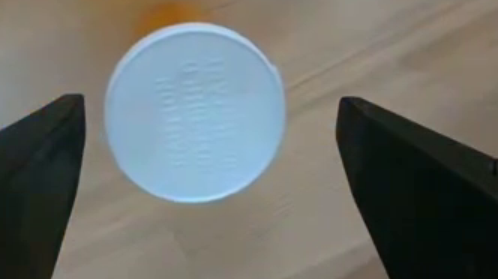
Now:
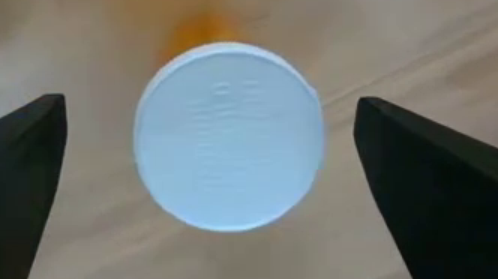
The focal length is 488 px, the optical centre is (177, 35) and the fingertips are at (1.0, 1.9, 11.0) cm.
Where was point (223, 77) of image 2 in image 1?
[190, 55]
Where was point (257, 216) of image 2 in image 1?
[220, 188]
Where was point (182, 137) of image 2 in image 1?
[150, 111]
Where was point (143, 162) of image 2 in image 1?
[113, 136]
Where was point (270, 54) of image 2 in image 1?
[235, 34]
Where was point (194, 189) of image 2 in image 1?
[161, 161]
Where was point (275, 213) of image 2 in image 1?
[237, 185]
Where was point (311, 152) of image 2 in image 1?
[272, 128]
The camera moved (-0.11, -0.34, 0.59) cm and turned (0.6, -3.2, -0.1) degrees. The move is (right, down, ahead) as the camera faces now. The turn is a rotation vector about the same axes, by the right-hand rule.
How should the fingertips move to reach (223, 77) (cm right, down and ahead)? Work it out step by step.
In image 1: (190, 55)
Lens distortion: small
Corrected for the turn = (190, 55) rotated by (-0.6, 3.2, 0.1) degrees = (217, 60)
Shift in y = 60 − 77 = -17 px
Pixels from centre = 60 − 35 = 25 px
Depth = (focal length × move down − pixels from centre × move ahead) / shift = (488 × (-0.34) − 25 × 0.59) / (-17) = (-165.92 − 14.75) / (-17) = -180.67 / (-17) = 10.6 cm
Right of the camera = (x − centre x) × depth / focal length = (223 − 177) × 10.6 / 488 = 1.0 cm
Down from the camera = (y − centre y) × depth / focal length = (77 − 35) × 10.6 / 488 = 0.9 cm
From the fingertips = (right, down, depth) − fingertips = (1.0, 0.9, 10.6) − (1.0, 1.9, 11.0) = (0.0, -1.0, -0.4) cm
Between the fingers? maybe
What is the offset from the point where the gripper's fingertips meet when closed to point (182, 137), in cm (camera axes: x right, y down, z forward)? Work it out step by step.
In image 1: (150, 111)
Lens distortion: small
Corrected for the turn = (150, 111) rotated by (-0.6, 3.2, 0.1) degrees = (177, 116)
Shift in y = 116 − 137 = -21 px
Pixels from centre = 116 − 35 = 81 px
Depth = (focal length × move down − pixels from centre × move ahead) / shift = (488 × (-0.34) − 81 × 0.59) / (-21) = (-165.92 − 47.79) / (-21) = -213.71 / (-21) = 10.2 cm
Right of the camera = (x − centre x) × depth / focal length = (182 − 177) × 10.2 / 488 = 0.1 cm
Down from the camera = (y − centre y) × depth / focal length = (137 − 35) × 10.2 / 488 = 2.1 cm
From the fingertips = (right, down, depth) − fingertips = (0.1, 2.1, 10.2) − (1.0, 1.9, 11.0) = (-0.9, 0.2, -0.8) cm
Between the fingers? yes
